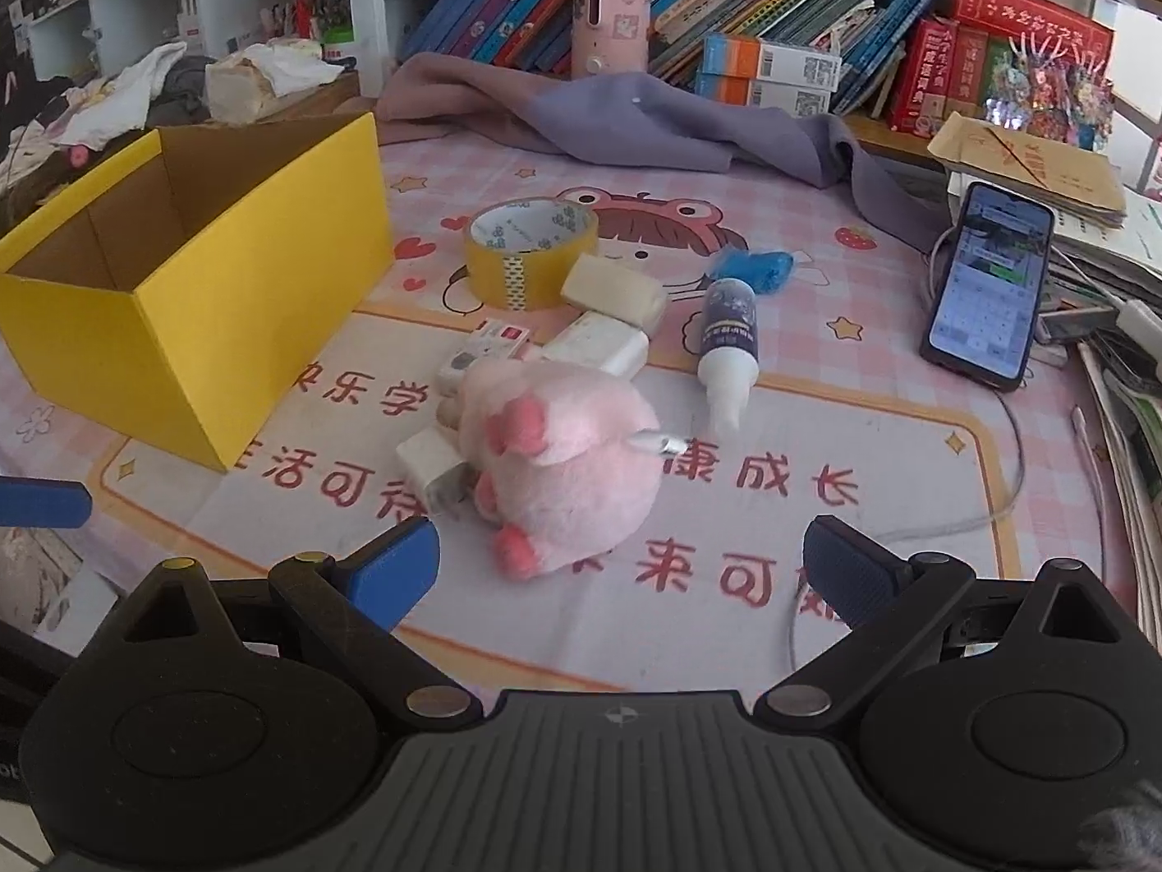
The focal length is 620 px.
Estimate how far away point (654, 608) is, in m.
0.24
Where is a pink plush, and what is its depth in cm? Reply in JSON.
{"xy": [544, 428], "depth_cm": 21.3}
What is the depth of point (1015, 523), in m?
0.27
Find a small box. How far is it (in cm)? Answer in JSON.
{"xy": [741, 57], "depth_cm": 56.5}
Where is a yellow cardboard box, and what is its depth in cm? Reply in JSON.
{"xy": [170, 295], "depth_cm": 21.9}
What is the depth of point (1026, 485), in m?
0.29
